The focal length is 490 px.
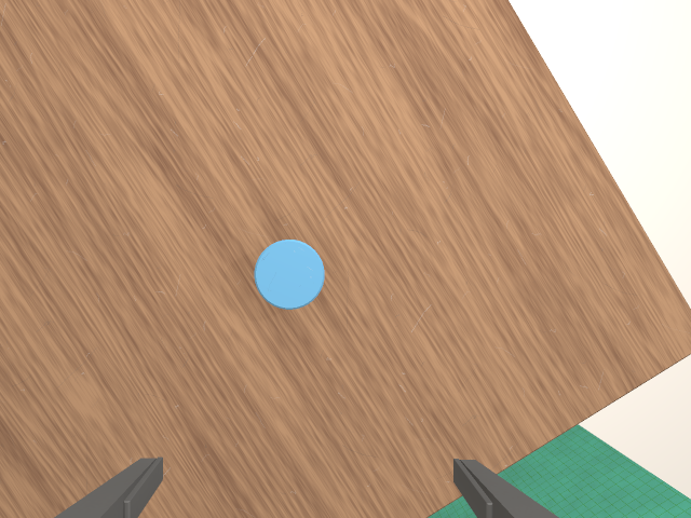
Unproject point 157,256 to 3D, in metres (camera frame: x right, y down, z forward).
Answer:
(-0.142, -0.002, 0.358)

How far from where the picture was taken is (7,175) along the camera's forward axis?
1.131 ft

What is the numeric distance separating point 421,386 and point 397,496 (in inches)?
3.47

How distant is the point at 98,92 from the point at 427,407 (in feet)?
1.12

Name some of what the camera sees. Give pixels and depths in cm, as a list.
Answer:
- cylinder [289, 274]: 34.1 cm

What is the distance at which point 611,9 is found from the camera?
1.07 metres

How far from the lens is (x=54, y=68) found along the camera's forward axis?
0.34 metres

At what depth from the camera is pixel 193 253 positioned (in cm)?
36.1

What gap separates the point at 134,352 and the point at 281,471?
145 millimetres

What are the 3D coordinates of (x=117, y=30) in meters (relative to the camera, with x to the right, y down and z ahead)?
(-0.168, -0.168, 0.348)

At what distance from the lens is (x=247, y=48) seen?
0.36 meters

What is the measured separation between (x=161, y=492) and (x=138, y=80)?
1.024 ft

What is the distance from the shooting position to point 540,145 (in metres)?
0.38

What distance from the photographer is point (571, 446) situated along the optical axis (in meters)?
0.84

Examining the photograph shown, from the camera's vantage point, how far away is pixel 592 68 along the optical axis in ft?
3.51
